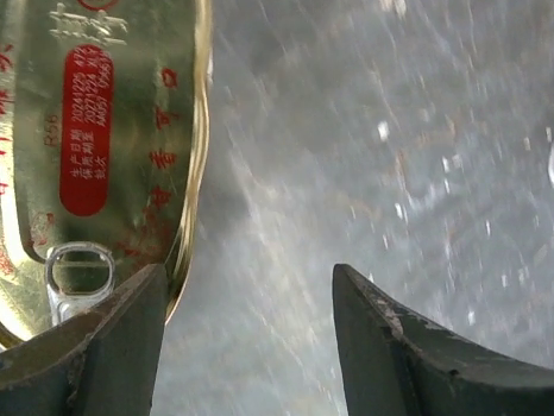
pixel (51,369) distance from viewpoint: 2.6 inches
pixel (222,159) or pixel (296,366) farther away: pixel (296,366)
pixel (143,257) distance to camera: 6.2 inches
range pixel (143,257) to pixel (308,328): 3.7 inches
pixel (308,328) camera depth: 8.6 inches
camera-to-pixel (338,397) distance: 9.1 inches
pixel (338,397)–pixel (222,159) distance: 5.2 inches
